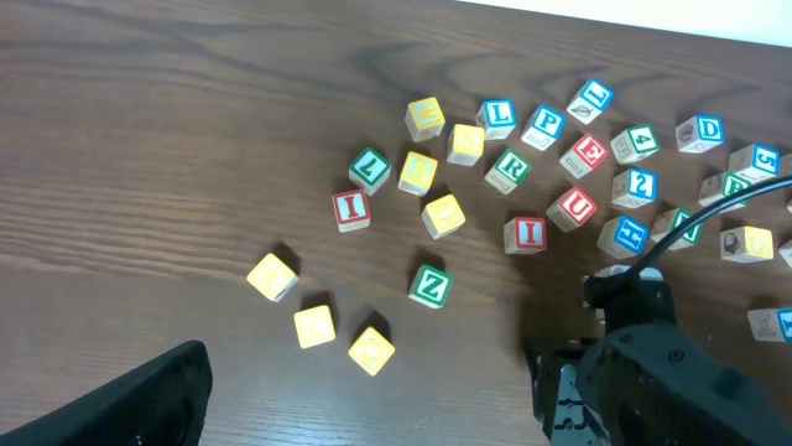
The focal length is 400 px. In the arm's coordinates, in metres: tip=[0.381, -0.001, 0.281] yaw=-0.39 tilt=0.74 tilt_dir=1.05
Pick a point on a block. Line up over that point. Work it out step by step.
Block: pixel (373, 351)
Where the gripper would land: (359, 344)
Offset right in the picture: about 0.012 m
Offset up in the picture: about -0.005 m
Picture right, in the arm's axes = (cos(yaw), sin(yaw)) = (cos(-0.39), sin(-0.39)) = (0.925, -0.380)
Picture up, in the arm's axes = (-sin(yaw), cos(yaw)) = (0.380, 0.925)
Move = offset right * picture right + offset up * picture up = 0.012 * (0.925, -0.380) + (-0.005) * (0.380, 0.925) = (0.009, -0.009) m
Goal = tip + move = (0.381, -0.001) + (0.009, -0.009) = (0.390, -0.010) m
Length of the move = sqrt(0.009^2 + (-0.009)^2) = 0.013 m
Lined up before the move (within 0.02 m)? 0.013 < 0.02, so yes
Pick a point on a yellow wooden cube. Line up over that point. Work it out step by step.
Yellow wooden cube: pixel (274, 278)
Where the gripper would land: (359, 344)
Offset right in the picture: about -0.075 m
Offset up in the picture: about 0.054 m
Picture right, in the arm's axes = (cos(yaw), sin(yaw)) = (cos(-0.39), sin(-0.39)) = (0.925, -0.380)
Picture up, in the arm's axes = (-sin(yaw), cos(yaw)) = (0.380, 0.925)
Move = offset right * picture right + offset up * picture up = -0.075 * (0.925, -0.380) + 0.054 * (0.380, 0.925) = (-0.049, 0.078) m
Goal = tip + move = (0.381, -0.001) + (-0.049, 0.078) = (0.332, 0.077) m
Length of the move = sqrt((-0.049)^2 + 0.078^2) = 0.092 m
Lined up before the move (within 0.02 m)? 0.092 >= 0.02, so no
